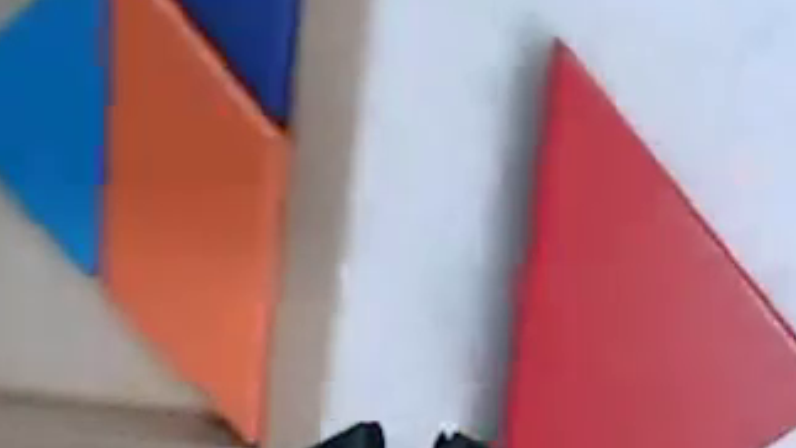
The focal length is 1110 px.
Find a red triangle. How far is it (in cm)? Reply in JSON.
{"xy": [656, 365], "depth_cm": 16.3}
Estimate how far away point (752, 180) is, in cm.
16.3
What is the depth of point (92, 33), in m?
0.149
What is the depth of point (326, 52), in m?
0.150
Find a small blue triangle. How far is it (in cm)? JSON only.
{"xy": [20, 99], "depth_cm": 15.2}
